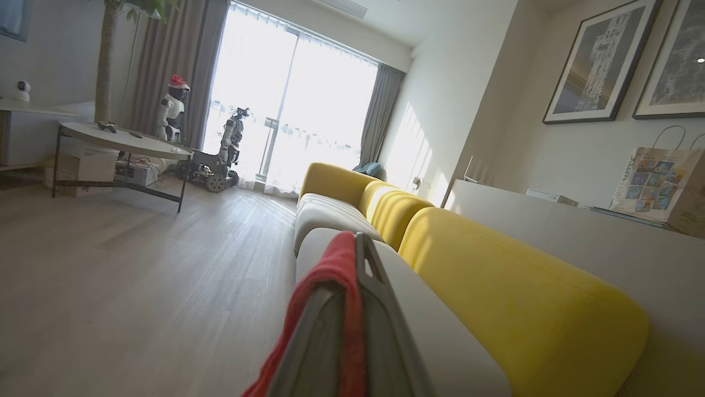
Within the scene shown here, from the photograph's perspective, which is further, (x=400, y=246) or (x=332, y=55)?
(x=332, y=55)

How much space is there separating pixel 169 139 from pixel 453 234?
10.008 ft

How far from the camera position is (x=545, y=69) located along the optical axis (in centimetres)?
187.1

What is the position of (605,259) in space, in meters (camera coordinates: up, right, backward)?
(-0.199, 0.850, -0.901)

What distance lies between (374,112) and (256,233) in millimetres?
2558

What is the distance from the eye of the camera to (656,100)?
1137mm

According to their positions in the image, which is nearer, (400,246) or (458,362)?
(458,362)

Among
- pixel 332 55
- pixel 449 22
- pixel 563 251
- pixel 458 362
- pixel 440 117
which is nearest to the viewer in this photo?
pixel 458 362

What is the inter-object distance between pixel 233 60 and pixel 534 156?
3611mm

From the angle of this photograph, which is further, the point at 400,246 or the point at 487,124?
the point at 487,124

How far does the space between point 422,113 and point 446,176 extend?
45.16 inches

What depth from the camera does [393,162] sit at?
3360 millimetres

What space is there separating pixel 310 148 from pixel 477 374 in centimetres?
356.8

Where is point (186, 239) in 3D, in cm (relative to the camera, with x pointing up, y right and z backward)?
(-25.9, -106.4, -177.8)

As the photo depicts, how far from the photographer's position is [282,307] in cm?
136.9

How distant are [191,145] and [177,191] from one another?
975mm

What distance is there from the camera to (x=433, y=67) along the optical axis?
3.082 meters

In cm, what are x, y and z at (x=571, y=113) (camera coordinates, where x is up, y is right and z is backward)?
(49.9, 127.3, -156.0)

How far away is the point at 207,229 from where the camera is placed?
2.045 m

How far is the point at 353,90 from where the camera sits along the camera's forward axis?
3919 mm

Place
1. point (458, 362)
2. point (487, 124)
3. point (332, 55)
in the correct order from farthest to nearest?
point (332, 55), point (487, 124), point (458, 362)

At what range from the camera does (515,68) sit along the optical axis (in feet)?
6.586

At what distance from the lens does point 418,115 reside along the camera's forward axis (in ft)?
10.064
